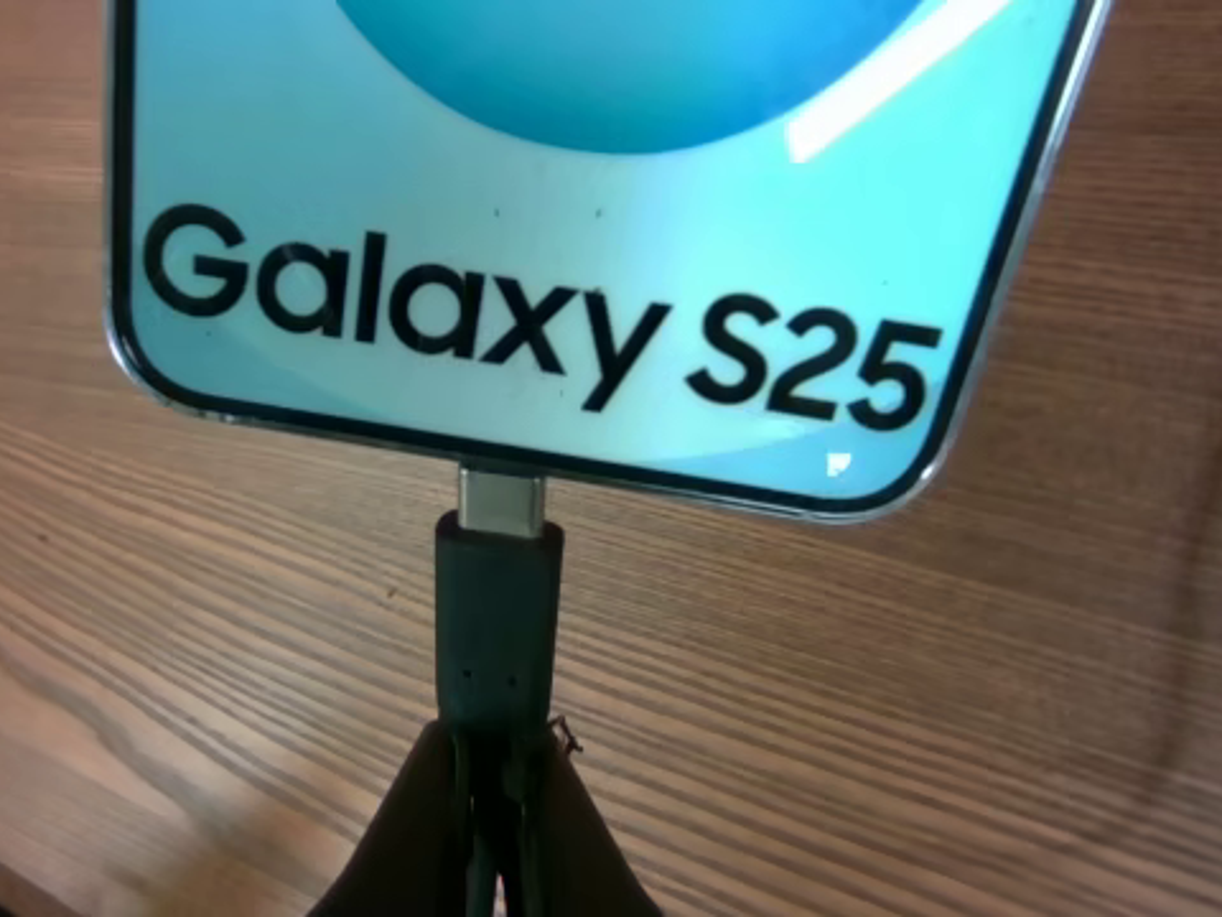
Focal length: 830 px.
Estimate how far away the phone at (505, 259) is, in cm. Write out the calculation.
Physical size: about 6.9 cm
Opposite edges: (110, 259), (1014, 259)
Size in the image = 1014 - 110 = 904 px
Depth = focal length * physical size / size in the image = 830 * 6.9 / 904 = 6.3 cm
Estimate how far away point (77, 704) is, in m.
0.389
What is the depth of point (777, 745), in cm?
26.3
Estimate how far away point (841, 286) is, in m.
0.061
